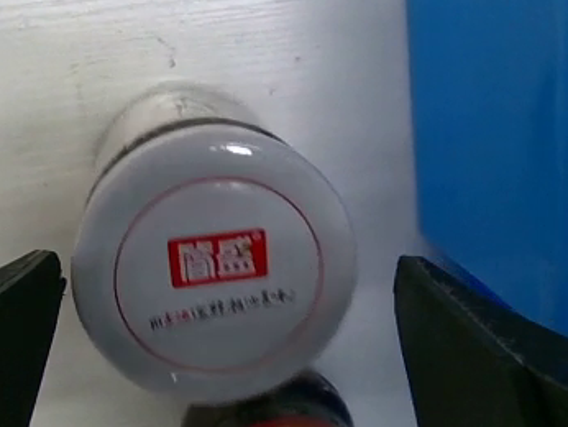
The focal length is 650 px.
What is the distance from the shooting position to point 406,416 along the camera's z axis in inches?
10.78

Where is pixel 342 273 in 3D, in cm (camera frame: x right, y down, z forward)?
(1.3, 1.3, 14.5)

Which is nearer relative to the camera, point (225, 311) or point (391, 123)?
point (225, 311)

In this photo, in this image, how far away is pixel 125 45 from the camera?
208 mm

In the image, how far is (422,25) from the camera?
0.694ft

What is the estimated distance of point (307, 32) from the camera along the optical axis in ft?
0.722

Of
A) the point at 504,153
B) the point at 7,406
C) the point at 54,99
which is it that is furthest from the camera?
the point at 54,99

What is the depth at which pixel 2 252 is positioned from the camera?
0.715 feet

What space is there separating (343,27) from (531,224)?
10.2 cm

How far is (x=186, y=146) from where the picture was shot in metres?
0.131

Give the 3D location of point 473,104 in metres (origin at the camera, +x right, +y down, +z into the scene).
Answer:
(0.052, -0.030, 0.180)

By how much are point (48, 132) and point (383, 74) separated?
11.8 centimetres

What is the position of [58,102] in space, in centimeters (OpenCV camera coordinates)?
(-7.5, -3.7, 20.8)

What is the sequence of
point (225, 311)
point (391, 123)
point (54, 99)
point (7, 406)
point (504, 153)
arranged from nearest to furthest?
1. point (7, 406)
2. point (225, 311)
3. point (504, 153)
4. point (54, 99)
5. point (391, 123)

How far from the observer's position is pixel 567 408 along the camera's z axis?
0.071 meters

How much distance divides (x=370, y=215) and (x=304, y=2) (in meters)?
0.081

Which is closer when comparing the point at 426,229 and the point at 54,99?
the point at 54,99

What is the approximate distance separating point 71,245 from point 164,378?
0.320ft

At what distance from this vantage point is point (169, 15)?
20.9cm

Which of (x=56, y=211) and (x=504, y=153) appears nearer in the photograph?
(x=504, y=153)

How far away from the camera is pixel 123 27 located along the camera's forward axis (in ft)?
0.677

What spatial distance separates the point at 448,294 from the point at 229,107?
0.369ft

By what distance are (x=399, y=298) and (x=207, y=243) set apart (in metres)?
0.047
